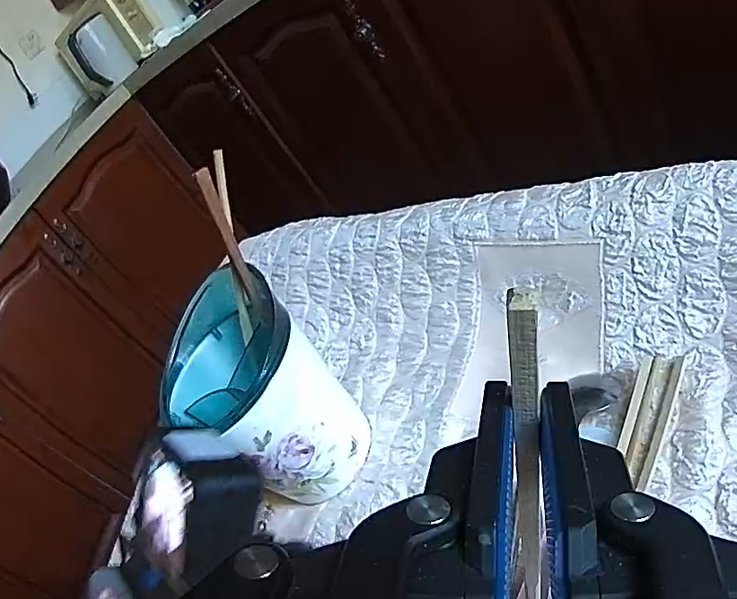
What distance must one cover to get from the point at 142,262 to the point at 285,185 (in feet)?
1.45

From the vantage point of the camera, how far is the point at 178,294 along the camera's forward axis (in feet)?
4.90

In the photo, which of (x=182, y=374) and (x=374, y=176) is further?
(x=374, y=176)

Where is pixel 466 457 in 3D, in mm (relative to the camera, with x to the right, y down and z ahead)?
(17, 30, 101)

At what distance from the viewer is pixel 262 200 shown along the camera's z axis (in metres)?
1.51

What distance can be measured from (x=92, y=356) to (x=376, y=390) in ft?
3.67

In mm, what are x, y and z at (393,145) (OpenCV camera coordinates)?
(47, -330, 1163)

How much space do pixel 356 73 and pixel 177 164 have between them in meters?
0.69

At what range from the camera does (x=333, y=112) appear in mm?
1158

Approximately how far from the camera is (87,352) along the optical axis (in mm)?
1280

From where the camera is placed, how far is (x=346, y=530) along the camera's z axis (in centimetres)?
36.2

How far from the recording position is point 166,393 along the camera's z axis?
38.4cm

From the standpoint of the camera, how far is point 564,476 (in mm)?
88

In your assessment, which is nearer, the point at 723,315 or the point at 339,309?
the point at 723,315

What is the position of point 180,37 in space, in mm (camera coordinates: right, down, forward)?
(-472, -585, 1145)

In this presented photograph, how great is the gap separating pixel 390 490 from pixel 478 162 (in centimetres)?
87.4

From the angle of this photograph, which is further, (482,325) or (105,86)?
(105,86)

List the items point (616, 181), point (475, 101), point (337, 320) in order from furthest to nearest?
point (475, 101) > point (337, 320) > point (616, 181)

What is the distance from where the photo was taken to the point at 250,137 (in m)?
1.32

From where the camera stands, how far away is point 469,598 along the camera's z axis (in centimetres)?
7.0

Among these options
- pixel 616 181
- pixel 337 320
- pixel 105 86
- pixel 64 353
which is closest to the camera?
pixel 616 181

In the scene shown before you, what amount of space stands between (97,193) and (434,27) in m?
0.95
